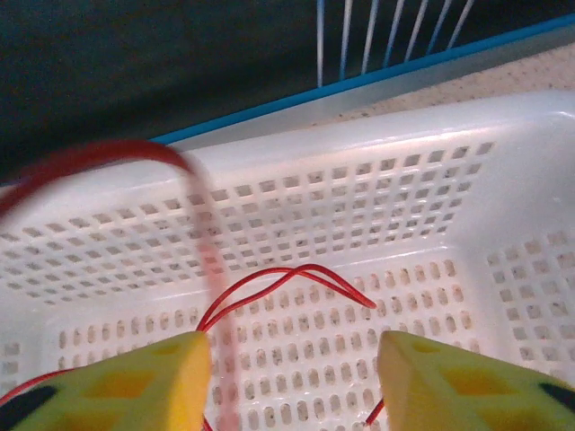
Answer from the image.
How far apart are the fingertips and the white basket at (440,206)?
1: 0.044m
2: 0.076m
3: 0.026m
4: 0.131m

4

